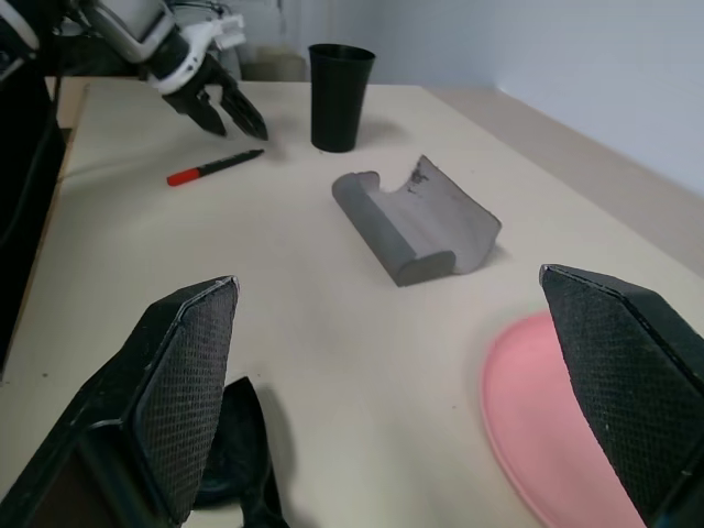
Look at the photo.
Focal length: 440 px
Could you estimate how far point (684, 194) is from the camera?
597 millimeters
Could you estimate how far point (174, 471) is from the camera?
65 millimeters
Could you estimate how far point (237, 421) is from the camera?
224 millimeters
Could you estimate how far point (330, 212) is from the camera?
437 millimeters
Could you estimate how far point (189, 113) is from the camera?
464 millimeters
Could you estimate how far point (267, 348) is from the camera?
291 millimeters
